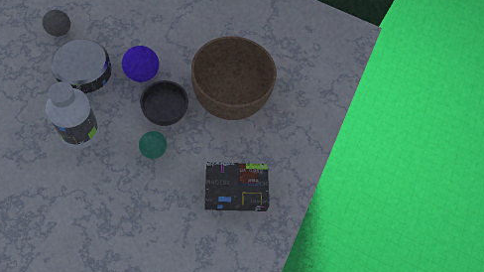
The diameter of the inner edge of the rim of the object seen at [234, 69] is 122 mm.
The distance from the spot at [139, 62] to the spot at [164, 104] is 75 mm.
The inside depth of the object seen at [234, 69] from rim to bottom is 50 mm.
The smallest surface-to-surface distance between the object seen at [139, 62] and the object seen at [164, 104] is 9 mm.
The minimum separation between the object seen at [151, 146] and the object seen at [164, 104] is 18 mm.
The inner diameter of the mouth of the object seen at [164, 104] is 65 mm.
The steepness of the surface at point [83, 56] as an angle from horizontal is 0°.
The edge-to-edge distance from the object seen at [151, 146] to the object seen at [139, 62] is 88 mm.
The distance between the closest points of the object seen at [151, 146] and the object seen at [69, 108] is 65 mm.
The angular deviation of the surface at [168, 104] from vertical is 90°.
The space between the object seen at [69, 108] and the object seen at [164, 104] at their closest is 65 mm.
